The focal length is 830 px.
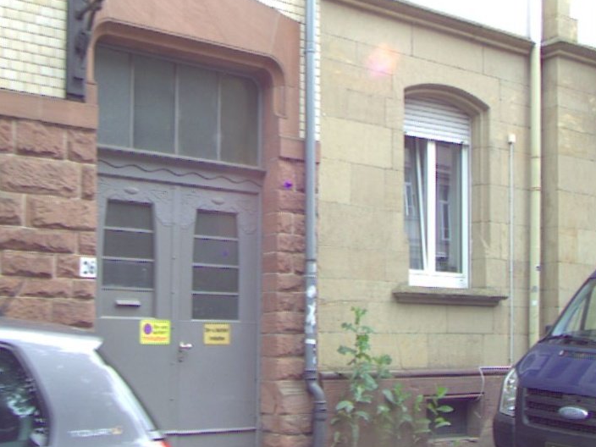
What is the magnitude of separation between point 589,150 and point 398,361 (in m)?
3.94

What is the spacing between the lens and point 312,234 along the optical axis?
8.17 m

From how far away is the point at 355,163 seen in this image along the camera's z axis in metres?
8.62

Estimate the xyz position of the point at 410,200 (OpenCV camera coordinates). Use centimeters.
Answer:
(119, -23, 961)

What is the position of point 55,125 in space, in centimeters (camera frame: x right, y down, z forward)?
(-193, -76, 651)

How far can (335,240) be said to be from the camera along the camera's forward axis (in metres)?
8.35

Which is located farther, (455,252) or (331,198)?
(455,252)

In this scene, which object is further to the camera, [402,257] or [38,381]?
[402,257]

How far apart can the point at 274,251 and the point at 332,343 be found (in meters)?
1.06

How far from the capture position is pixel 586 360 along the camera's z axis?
696 centimetres

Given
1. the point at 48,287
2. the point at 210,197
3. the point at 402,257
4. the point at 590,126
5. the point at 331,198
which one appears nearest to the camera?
the point at 48,287

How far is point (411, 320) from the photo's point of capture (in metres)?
8.97

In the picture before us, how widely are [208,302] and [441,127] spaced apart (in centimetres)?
324

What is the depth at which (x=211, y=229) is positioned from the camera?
8919 mm

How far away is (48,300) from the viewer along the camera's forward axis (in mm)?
6306

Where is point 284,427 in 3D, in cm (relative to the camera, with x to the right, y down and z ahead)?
(-12, 180, 760)

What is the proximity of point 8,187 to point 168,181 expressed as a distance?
64.1 inches

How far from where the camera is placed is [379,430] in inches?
330

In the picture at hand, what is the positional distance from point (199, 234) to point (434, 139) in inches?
115

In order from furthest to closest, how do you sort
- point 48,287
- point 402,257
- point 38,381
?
point 402,257
point 48,287
point 38,381

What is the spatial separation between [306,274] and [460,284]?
7.56ft

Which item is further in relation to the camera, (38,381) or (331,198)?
(331,198)

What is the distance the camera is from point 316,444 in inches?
304
